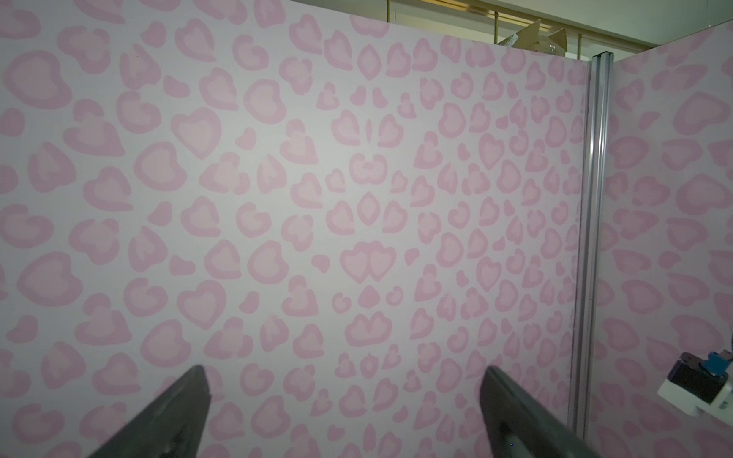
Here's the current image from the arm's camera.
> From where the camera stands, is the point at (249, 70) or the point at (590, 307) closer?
The point at (249, 70)
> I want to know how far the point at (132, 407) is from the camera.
0.420 m
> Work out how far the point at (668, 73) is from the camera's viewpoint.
0.655 m
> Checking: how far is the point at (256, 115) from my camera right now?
0.465 m
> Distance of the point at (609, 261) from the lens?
0.767 m
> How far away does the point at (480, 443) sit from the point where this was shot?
0.719 m
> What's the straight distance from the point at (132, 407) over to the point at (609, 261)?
1.041 m
